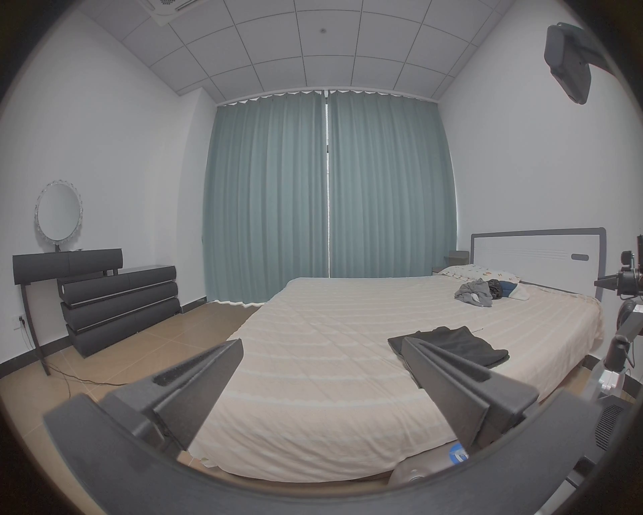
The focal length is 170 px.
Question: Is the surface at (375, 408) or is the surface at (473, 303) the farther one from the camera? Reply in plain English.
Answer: It would be the surface at (473, 303).

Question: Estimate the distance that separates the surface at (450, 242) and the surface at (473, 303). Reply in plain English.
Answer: Estimated: 1.54 m.

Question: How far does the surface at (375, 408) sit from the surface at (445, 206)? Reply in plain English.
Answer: Somewhere around 2.39 m.

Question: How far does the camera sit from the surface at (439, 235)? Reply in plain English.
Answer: About 1.91 m from the camera.

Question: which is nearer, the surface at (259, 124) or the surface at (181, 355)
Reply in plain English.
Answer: The surface at (181, 355).

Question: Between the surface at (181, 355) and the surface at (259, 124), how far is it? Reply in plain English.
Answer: The distance is about 2.63 m.

